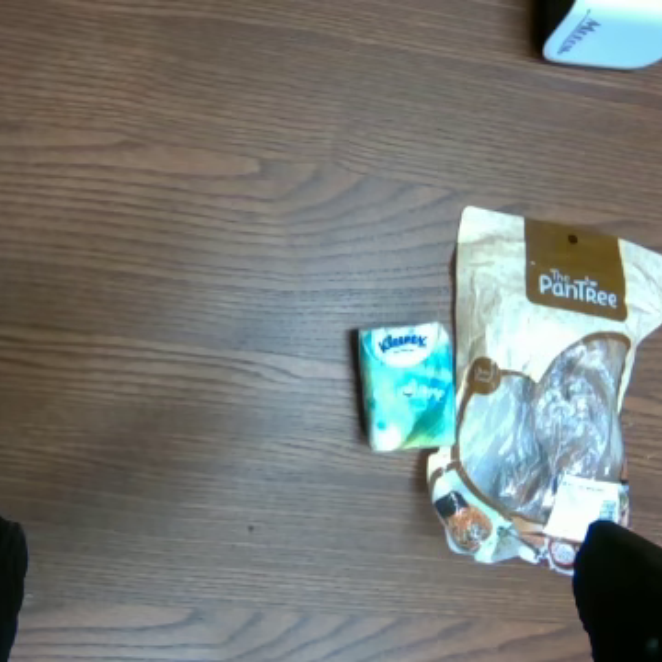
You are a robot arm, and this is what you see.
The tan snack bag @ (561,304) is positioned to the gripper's right.
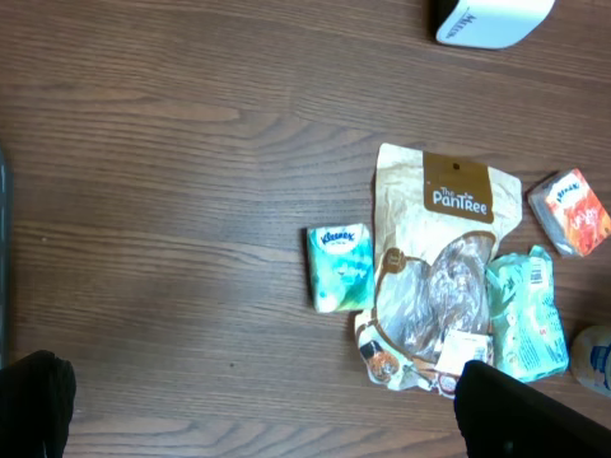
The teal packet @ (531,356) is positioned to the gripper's right.
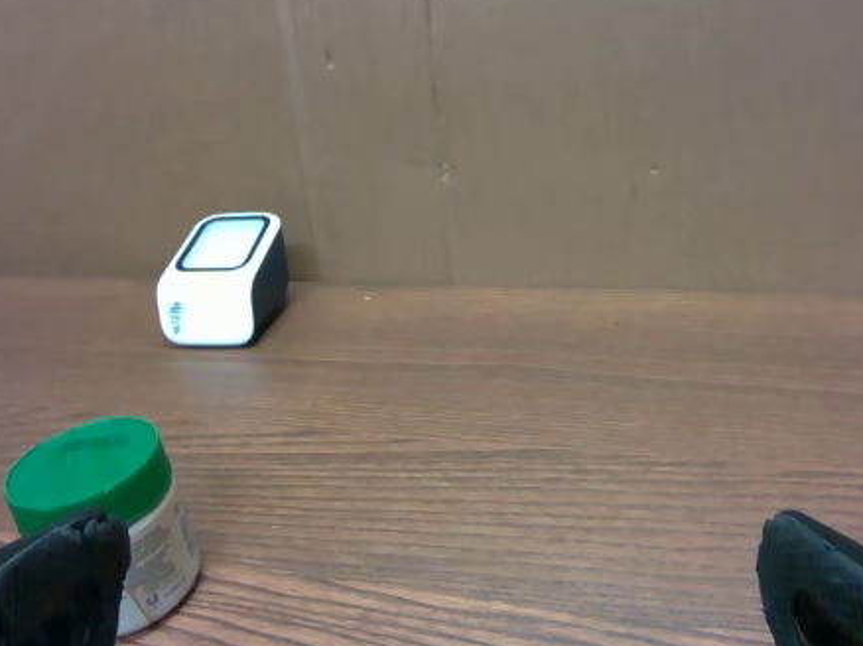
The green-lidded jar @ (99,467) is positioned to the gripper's left.
